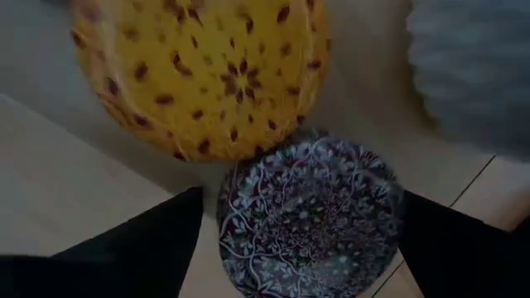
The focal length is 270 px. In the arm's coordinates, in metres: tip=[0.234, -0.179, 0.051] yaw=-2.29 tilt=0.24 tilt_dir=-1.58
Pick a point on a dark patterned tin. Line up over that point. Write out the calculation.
Dark patterned tin: pixel (306, 216)
Going straight down, the gripper lands at: (294, 196)
Error right in the picture ≈ -0.004 m
Error up in the picture ≈ 0.005 m, ignoring height (the point only appears below the landing spot because of the viewpoint)
Picture right, in the arm's axes = (cos(yaw), sin(yaw)) = (cos(-2.29), sin(-2.29)) = (-0.659, -0.752)
Picture up, in the arm's axes = (-sin(yaw), cos(yaw)) = (0.752, -0.659)
Move = error right × picture right + error up × picture up = -0.004 × (-0.659, -0.752) + 0.005 × (0.752, -0.659) = (0.006, 0.000) m
Target = tip + move = (0.234, -0.179) + (0.006, 0.000) = (0.240, -0.179) m
Distance to move = √(0.006² + 0.000²) = 0.006 m
Lined up to begin with (within 0.02 m)? 0.006 < 0.02, so yes
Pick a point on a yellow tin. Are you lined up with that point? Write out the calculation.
Yellow tin: pixel (199, 70)
Going straight down, the gripper lands at: (294, 196)
Error right in the picture ≈ -0.034 m
Error up in the picture ≈ 0.046 m
Picture right, in the arm's axes = (cos(yaw), sin(yaw)) = (cos(-2.29), sin(-2.29)) = (-0.659, -0.752)
Picture up, in the arm's axes = (-sin(yaw), cos(yaw)) = (0.752, -0.659)
Move = error right × picture right + error up × picture up = -0.034 × (-0.659, -0.752) + 0.046 × (0.752, -0.659) = (0.057, -0.005) m
Target = tip + move = (0.234, -0.179) + (0.057, -0.005) = (0.291, -0.184) m
Distance to move = √(0.057² + (-0.005)²) = 0.057 m
Lined up (within 0.02 m)? 0.057 ≥ 0.02, so no
